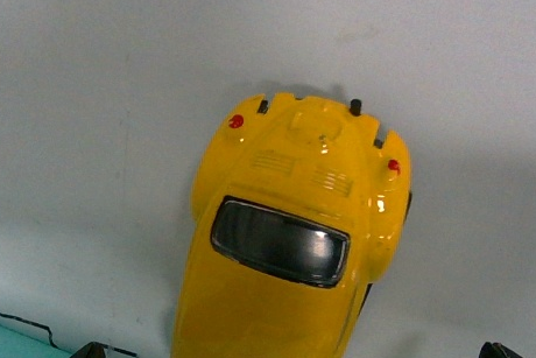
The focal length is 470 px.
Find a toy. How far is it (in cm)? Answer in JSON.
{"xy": [302, 196], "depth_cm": 8.8}
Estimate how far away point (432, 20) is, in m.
0.094
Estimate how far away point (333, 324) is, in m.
0.092
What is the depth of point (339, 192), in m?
0.088
